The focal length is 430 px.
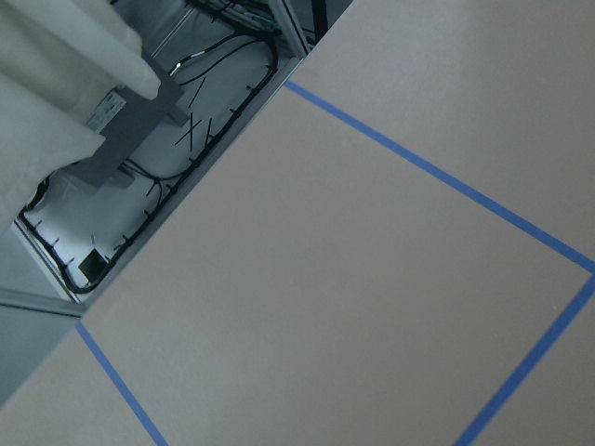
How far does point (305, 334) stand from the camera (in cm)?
42.2

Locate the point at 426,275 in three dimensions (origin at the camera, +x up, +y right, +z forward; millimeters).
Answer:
(-47, 120, 403)

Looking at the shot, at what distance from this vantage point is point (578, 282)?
1.185ft

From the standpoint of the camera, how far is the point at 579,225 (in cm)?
37.4

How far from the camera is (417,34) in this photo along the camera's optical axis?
1.613ft

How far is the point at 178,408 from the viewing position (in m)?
0.44

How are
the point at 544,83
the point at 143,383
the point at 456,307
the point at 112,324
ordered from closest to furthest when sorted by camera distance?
the point at 456,307, the point at 544,83, the point at 143,383, the point at 112,324

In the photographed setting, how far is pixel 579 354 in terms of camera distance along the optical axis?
34.4cm

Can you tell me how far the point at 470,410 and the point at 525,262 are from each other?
0.14 meters

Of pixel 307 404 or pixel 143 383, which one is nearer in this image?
pixel 307 404

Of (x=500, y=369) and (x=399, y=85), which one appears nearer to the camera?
(x=500, y=369)

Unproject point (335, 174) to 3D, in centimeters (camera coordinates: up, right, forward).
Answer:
(5.5, 4.1, 46.9)

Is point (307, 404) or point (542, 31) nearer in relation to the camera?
point (307, 404)

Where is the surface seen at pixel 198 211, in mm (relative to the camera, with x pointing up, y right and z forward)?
(16, -117, 511)

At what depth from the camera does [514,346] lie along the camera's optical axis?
361 millimetres

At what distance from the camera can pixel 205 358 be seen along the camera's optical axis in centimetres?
44.6

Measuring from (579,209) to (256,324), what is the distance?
319 millimetres

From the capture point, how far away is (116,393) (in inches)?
18.31

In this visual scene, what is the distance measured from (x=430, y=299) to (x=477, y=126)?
182 mm

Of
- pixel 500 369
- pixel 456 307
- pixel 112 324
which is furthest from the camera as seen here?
pixel 112 324

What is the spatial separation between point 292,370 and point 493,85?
1.150ft

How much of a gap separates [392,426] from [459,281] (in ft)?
0.46

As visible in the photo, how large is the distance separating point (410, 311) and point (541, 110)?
23.4 centimetres
